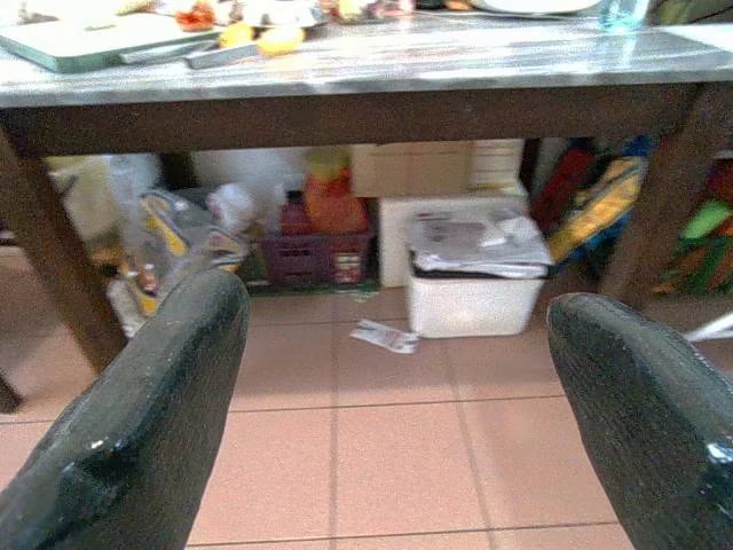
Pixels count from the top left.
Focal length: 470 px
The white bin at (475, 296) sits 105.3cm from the camera.
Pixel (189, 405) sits 6.9cm from the camera.
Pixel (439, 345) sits 113.2cm from the camera.
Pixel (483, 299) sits 106.3cm from the camera.
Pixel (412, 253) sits 104.6cm from the camera.
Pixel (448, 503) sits 84.8cm from the camera.
